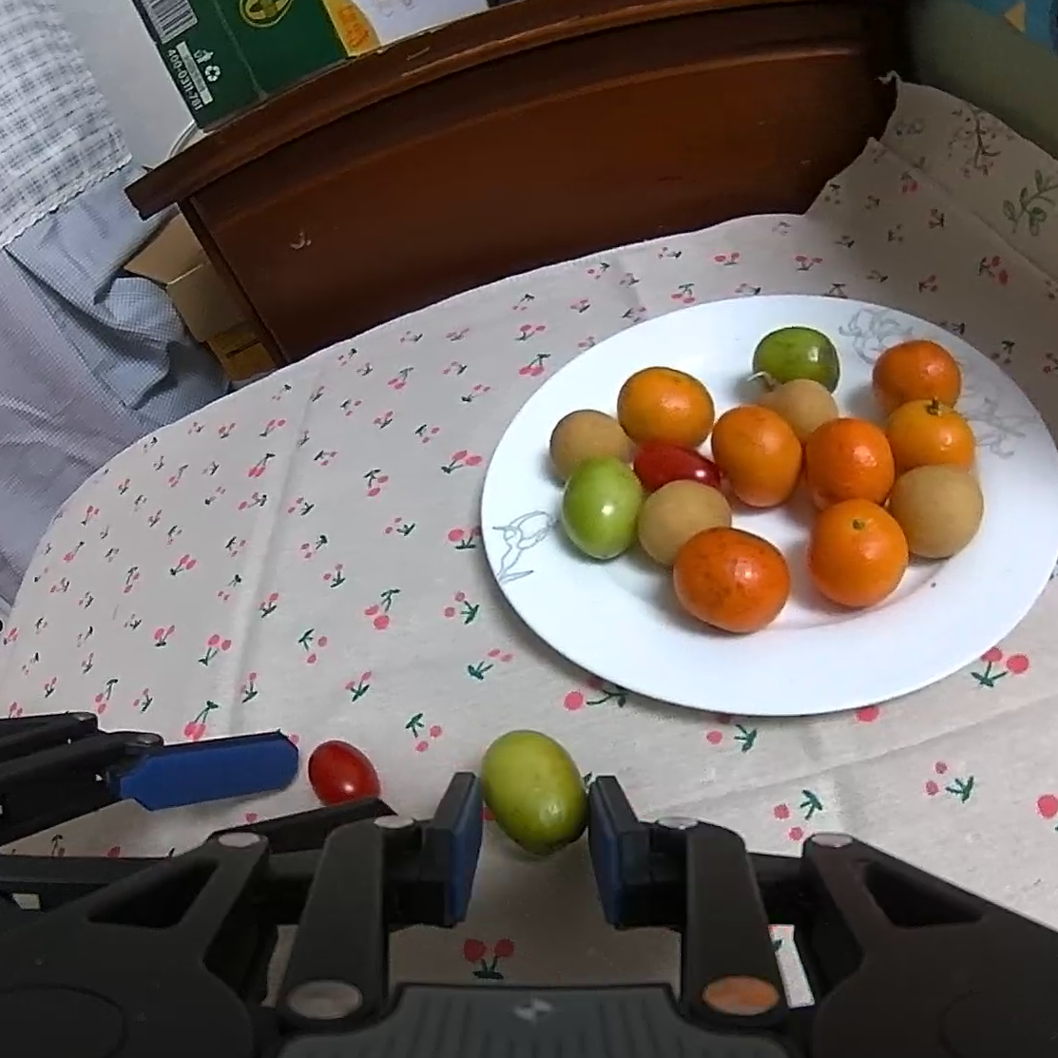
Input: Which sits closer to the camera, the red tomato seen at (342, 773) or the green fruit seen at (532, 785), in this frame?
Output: green fruit
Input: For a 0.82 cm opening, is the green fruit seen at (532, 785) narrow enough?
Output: no
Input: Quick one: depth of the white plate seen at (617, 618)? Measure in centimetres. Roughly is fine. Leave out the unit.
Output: 21
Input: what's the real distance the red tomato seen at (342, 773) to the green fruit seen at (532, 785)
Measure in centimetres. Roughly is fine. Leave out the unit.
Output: 8
